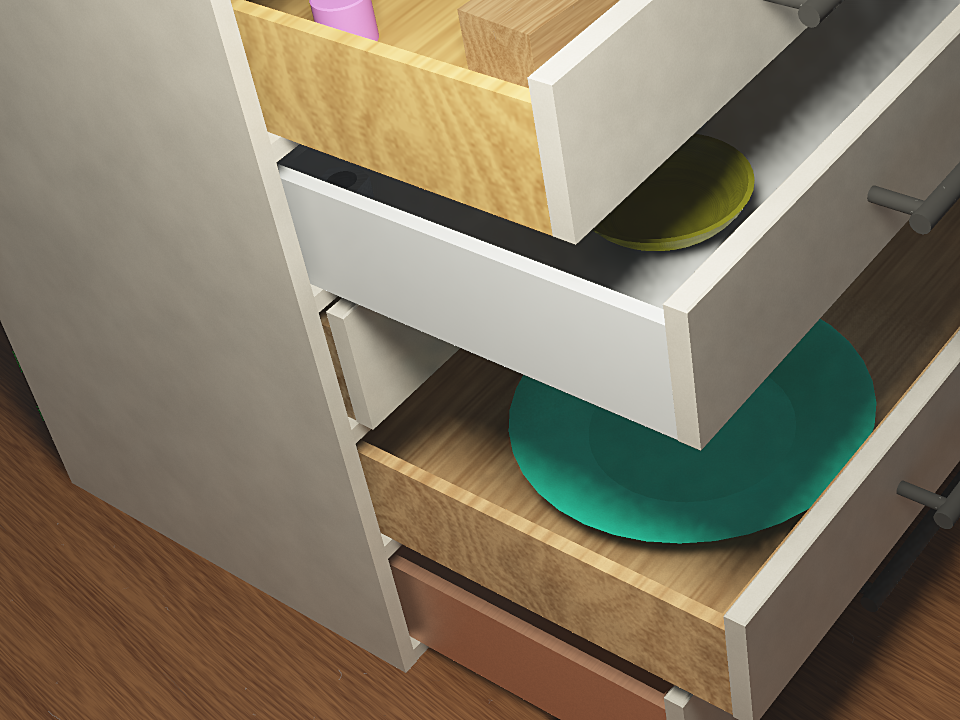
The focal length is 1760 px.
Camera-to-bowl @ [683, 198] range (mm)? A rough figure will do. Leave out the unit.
886
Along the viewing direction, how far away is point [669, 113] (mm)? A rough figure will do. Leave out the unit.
751
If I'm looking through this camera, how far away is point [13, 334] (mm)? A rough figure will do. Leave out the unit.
1143
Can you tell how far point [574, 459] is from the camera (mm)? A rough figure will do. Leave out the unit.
1019
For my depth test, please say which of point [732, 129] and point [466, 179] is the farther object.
point [732, 129]
